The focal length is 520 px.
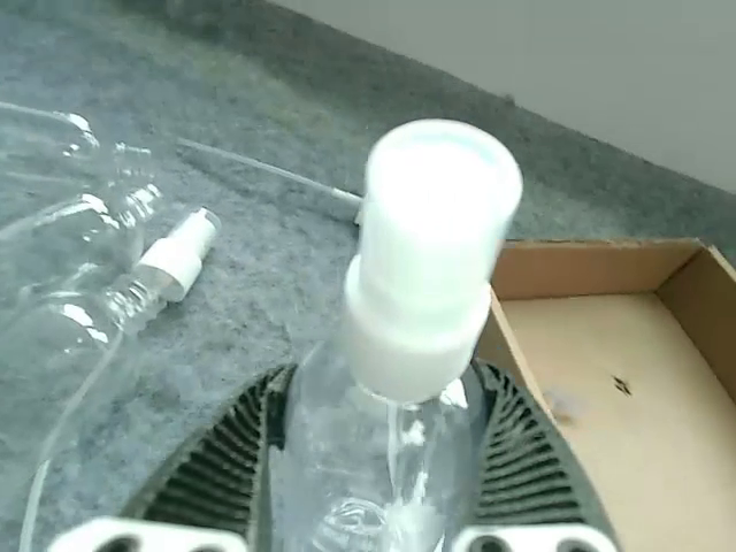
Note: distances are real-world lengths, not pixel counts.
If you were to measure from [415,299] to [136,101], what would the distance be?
0.981ft

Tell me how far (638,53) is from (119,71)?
357 mm

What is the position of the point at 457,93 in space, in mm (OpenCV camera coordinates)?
(60, -147, 417)

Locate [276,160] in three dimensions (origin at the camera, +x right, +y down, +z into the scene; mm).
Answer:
(-63, -69, 307)

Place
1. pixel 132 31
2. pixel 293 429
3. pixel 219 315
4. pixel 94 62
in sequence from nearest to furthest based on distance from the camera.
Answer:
pixel 293 429 → pixel 219 315 → pixel 94 62 → pixel 132 31

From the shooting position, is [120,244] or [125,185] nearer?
[120,244]

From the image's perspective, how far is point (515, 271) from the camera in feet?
0.860

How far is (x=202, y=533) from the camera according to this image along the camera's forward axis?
0.241 ft

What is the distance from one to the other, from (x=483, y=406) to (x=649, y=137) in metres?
0.385

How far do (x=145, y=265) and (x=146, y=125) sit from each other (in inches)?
4.89

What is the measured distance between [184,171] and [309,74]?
14.7 centimetres

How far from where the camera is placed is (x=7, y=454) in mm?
172

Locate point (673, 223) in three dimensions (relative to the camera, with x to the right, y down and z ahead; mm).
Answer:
(209, -38, 374)

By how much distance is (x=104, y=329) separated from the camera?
8.26 inches

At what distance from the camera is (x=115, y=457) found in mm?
180

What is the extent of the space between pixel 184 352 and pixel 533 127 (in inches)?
12.65

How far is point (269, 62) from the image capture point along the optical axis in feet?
1.240

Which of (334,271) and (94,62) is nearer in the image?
(334,271)

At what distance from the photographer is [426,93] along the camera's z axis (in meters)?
0.405

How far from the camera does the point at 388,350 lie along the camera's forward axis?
8.5cm

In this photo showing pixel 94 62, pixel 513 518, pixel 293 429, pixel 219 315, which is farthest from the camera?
pixel 94 62

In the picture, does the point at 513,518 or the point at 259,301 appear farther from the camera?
the point at 259,301

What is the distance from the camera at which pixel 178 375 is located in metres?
0.205
